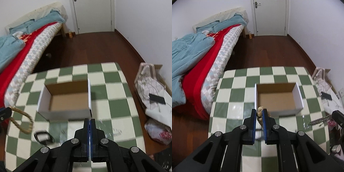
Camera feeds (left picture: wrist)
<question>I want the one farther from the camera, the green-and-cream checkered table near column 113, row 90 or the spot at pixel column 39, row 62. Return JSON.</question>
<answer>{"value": "spot at pixel column 39, row 62"}</answer>
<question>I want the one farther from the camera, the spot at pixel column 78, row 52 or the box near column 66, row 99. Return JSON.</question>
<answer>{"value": "spot at pixel column 78, row 52"}</answer>
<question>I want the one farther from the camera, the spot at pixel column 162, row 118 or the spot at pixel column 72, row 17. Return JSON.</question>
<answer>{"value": "spot at pixel column 72, row 17"}</answer>
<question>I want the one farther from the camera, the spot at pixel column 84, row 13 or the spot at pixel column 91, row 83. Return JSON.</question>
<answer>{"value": "spot at pixel column 84, row 13"}</answer>
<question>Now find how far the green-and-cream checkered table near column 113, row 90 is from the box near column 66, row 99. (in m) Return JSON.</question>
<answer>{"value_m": 0.20}</answer>
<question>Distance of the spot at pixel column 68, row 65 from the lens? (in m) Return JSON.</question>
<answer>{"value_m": 1.27}</answer>
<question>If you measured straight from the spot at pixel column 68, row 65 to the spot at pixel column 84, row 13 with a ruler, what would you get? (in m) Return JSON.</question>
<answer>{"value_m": 1.40}</answer>
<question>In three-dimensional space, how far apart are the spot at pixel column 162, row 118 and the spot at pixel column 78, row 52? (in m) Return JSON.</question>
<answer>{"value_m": 1.39}</answer>
